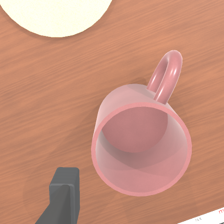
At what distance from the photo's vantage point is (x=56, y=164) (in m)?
0.277

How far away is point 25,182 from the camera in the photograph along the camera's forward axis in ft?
0.925

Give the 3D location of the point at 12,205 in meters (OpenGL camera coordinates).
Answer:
(-0.101, -0.094, -0.289)

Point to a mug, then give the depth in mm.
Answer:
(142, 134), 265 mm

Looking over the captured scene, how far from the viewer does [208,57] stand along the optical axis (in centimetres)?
25.0

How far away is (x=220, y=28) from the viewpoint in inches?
9.60

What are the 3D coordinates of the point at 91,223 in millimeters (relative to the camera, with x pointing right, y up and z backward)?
(-21, -115, -293)

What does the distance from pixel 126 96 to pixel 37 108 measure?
0.318 feet

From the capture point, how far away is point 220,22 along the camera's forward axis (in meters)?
0.243

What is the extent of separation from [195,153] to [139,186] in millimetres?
91

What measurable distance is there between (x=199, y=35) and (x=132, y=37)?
5.8 cm

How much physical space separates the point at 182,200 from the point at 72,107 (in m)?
0.144

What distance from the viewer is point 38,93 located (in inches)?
10.22

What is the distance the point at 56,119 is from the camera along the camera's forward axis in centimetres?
26.6

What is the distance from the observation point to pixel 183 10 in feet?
0.789

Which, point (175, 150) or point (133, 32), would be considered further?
point (133, 32)
